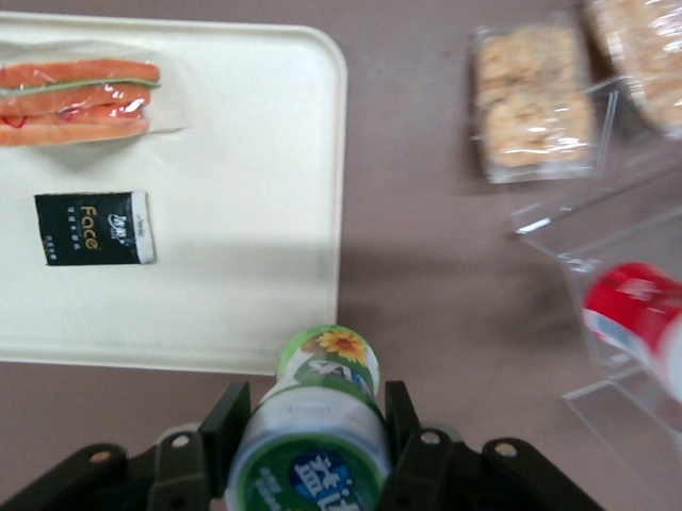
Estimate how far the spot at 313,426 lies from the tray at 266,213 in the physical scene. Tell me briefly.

It's about 8.8 inches.

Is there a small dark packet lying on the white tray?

Yes, there is.

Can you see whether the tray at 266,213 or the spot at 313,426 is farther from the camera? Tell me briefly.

The farther one is the tray.

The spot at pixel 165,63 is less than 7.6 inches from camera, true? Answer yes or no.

No.

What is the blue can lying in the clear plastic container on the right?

The can-like item in the clear container is red and white, not blue.

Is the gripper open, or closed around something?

Closed around a green and white container.

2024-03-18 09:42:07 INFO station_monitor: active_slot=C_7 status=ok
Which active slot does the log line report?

The log line reports the active slot as C_7.

